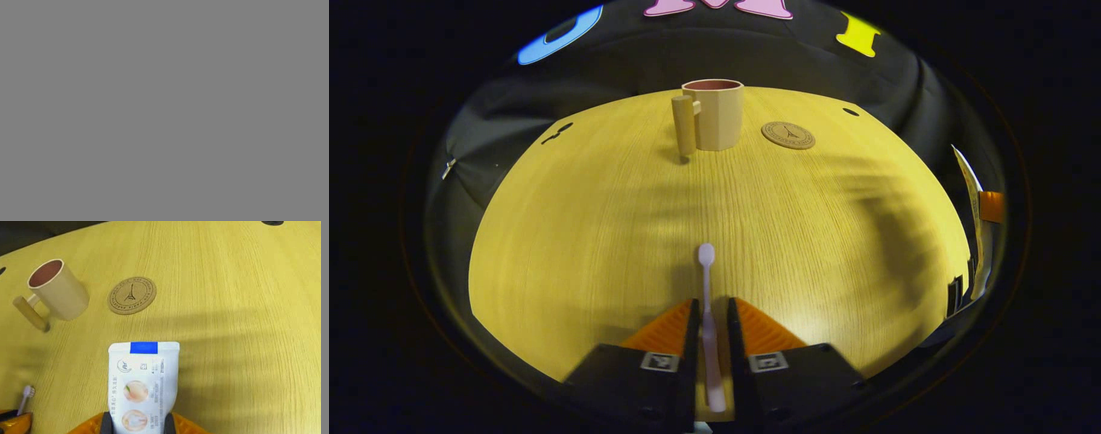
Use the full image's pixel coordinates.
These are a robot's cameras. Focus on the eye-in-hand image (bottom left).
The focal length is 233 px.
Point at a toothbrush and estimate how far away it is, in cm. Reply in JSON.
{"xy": [20, 406], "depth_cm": 33.1}
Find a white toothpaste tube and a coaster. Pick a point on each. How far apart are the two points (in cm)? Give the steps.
White toothpaste tube: at (138, 398), depth ~ 12.4 cm
Coaster: at (133, 294), depth ~ 40.9 cm
Offset across the image ~ 9.9 cm
Depth offset = 40.9 - 12.4 = 28.5 cm
Straight-line distance = sqrt(offset across the image**2 + depth offset**2) = sqrt(9.9**2 + 28.5**2) = 30.2 cm
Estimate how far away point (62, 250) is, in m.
0.642
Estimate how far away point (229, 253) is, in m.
0.395
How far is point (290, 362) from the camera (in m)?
0.237
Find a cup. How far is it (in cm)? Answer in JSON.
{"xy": [57, 289], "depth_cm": 37.8}
